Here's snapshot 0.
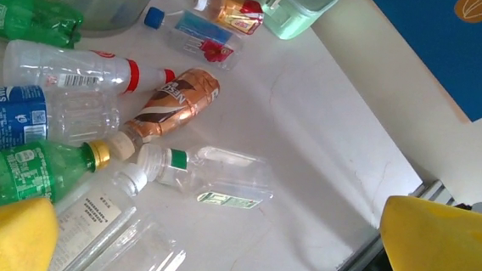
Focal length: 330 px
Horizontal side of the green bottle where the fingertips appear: right
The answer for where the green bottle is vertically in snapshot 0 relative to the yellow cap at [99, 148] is up.
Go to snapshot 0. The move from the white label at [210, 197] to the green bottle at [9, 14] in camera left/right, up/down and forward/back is 22 cm to the left, 21 cm up and 2 cm back.
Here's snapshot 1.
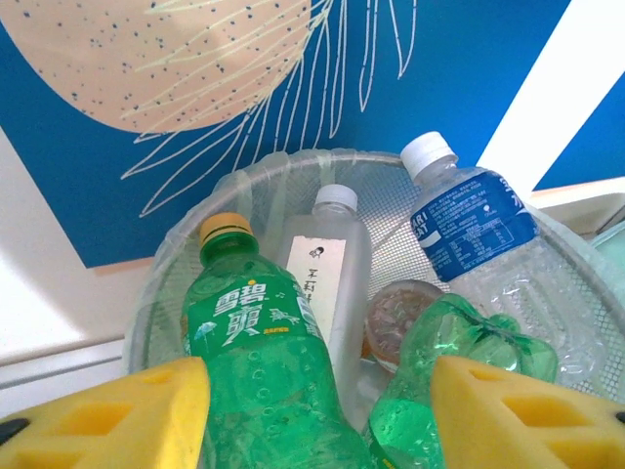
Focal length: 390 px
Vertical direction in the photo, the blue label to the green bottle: down.
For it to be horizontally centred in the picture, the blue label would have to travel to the left.
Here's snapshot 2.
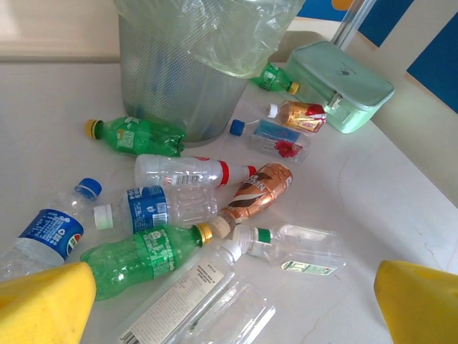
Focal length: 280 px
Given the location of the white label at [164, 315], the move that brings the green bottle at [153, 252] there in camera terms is 2 cm to the right, 6 cm down and 4 cm back.
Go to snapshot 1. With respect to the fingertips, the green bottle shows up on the right side of the frame.
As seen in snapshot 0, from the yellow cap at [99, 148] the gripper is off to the right.
